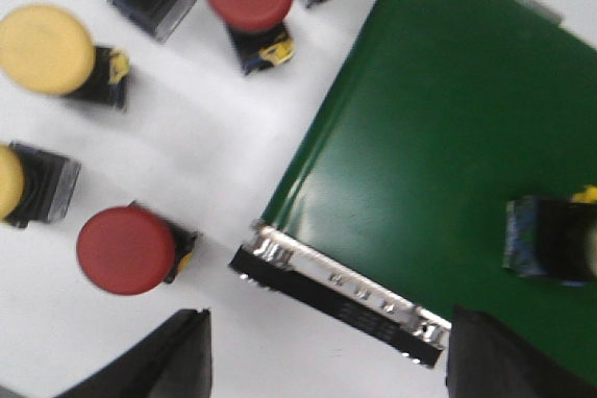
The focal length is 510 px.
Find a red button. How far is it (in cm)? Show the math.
Position in the image: (126, 249)
Endpoints: (125, 206), (125, 294)
Apparent size = 294 - 206 = 88 px
Actual size ≈ 3.6 cm
Distance = focal length × actual size / apparent size = 510 × 3.6 / 88 = 20.9 cm
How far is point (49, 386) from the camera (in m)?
0.281
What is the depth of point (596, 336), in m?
0.250
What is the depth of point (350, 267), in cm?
23.0
